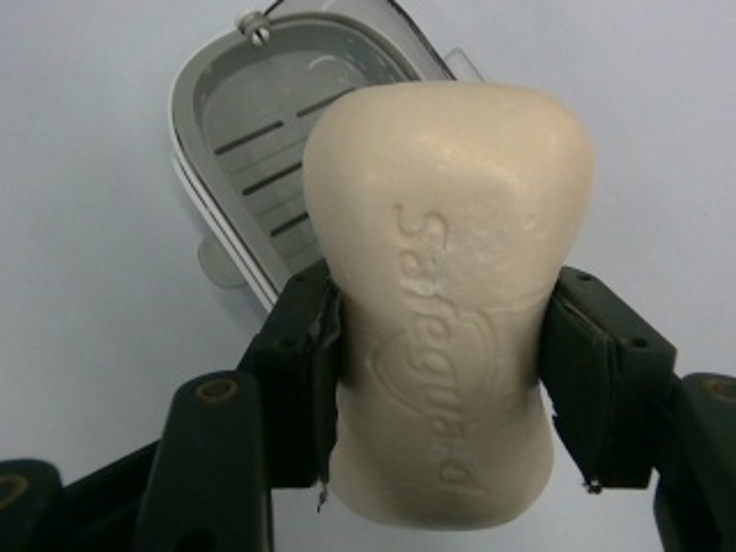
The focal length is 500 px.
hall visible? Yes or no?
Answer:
no
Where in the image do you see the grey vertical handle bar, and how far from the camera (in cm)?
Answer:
grey vertical handle bar not visible
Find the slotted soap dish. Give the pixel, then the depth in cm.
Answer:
(244, 139), 16.5 centimetres
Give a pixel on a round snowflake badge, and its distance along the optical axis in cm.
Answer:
no round snowflake badge in view
